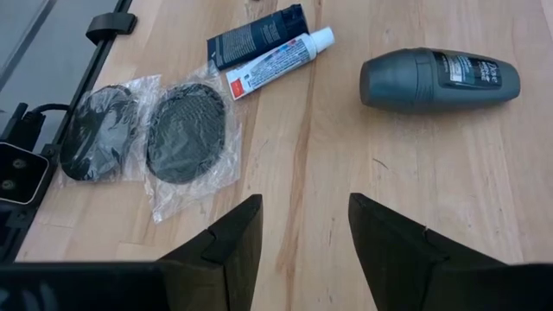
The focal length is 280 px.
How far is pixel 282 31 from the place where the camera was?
24.7cm

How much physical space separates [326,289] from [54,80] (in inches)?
13.94

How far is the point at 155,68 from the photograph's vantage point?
0.939ft

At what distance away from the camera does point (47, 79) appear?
1.021 feet

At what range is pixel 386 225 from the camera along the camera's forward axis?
0.077 metres

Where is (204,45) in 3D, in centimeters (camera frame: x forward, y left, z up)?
(28.8, 7.8, 11.6)

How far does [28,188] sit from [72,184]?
30mm

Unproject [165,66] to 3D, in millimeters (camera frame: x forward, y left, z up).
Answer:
(285, 117, 94)

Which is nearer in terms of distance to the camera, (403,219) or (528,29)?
(403,219)

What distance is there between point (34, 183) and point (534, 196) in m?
0.383

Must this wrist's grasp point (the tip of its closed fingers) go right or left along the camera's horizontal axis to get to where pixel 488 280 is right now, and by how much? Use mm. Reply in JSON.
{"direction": "right", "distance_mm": 23}

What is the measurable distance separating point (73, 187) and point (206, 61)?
16.9 cm

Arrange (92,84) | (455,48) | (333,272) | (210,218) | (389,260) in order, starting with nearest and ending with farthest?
1. (389,260)
2. (333,272)
3. (210,218)
4. (455,48)
5. (92,84)

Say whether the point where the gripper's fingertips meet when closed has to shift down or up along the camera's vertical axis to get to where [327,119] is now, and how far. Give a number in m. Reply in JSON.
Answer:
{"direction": "up", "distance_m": 0.050}

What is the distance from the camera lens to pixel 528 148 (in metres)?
0.195

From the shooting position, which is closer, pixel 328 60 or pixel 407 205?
pixel 407 205

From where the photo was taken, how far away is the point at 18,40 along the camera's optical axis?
0.353 metres

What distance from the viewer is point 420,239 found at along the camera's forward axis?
67mm

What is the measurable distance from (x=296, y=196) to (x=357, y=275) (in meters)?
0.067

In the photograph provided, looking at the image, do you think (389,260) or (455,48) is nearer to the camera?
(389,260)

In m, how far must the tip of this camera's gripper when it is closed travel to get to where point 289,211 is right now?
0.100

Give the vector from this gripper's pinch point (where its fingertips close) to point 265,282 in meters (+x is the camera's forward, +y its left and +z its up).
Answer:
(0.081, 0.020, -0.066)

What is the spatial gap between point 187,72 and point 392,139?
20.1 cm

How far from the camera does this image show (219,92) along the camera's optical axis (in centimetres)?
25.5

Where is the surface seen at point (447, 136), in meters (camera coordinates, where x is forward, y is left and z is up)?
(0.208, -0.125, 0.015)

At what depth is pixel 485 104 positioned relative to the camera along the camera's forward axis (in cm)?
19.9

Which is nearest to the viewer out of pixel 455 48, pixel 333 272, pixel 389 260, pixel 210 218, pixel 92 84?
pixel 389 260
